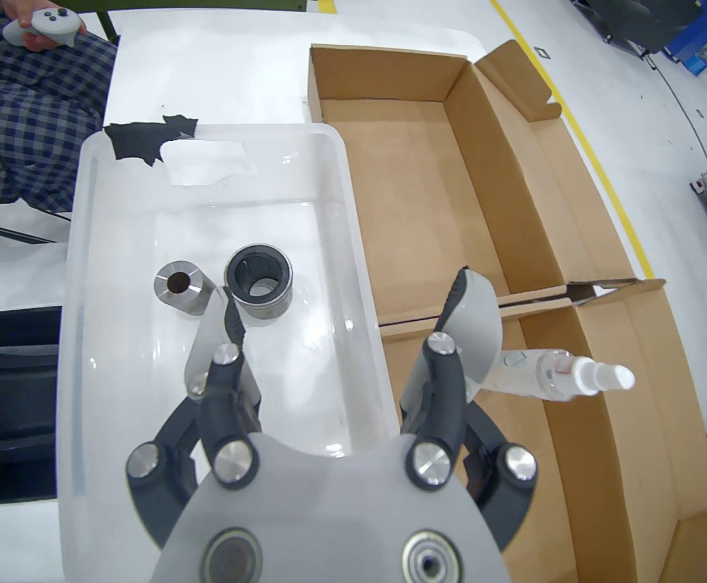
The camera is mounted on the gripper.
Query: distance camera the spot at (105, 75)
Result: About 42.3 centimetres
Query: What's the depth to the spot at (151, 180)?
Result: About 23.5 centimetres
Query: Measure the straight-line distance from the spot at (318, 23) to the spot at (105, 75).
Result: About 37.7 centimetres
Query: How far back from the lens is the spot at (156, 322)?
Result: About 24.9 centimetres
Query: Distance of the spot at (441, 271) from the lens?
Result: About 30.6 centimetres
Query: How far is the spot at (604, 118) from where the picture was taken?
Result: About 159.1 centimetres
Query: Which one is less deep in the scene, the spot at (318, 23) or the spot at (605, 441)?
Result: The spot at (605, 441)
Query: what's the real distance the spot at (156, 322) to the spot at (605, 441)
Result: About 44.0 centimetres
